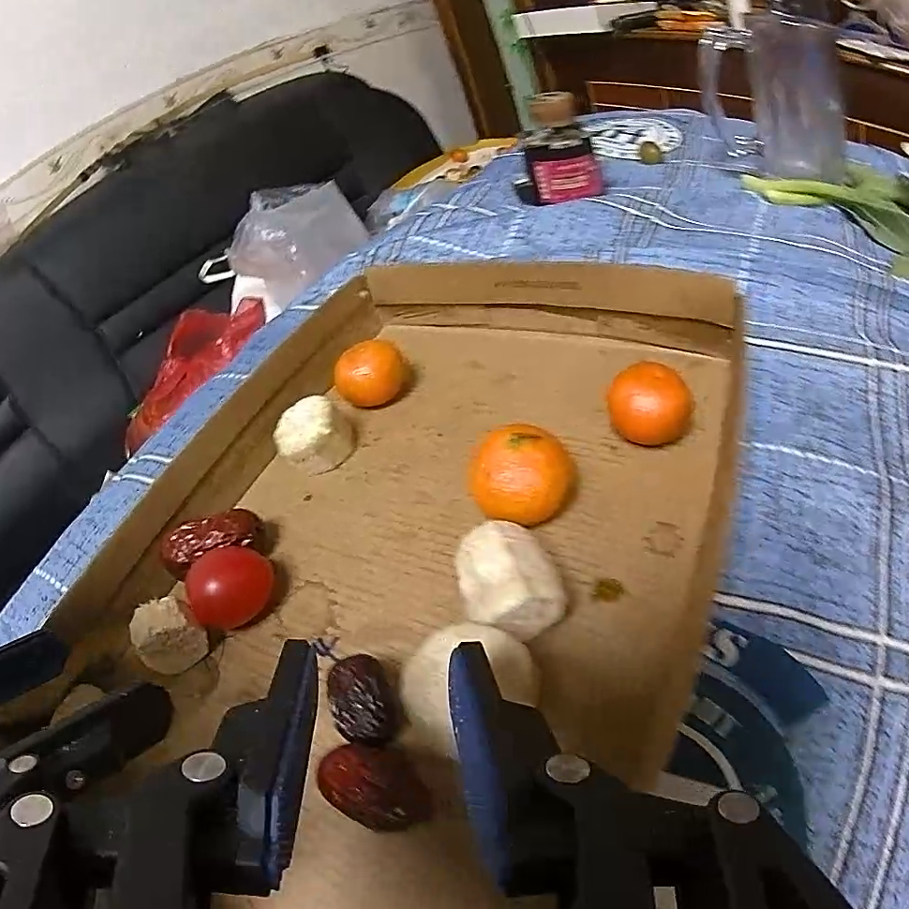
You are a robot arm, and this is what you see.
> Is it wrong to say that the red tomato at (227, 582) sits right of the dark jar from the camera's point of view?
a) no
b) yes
b
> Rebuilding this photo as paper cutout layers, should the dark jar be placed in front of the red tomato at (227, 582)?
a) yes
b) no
b
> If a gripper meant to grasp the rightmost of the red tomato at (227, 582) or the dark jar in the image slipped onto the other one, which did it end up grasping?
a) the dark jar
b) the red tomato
b
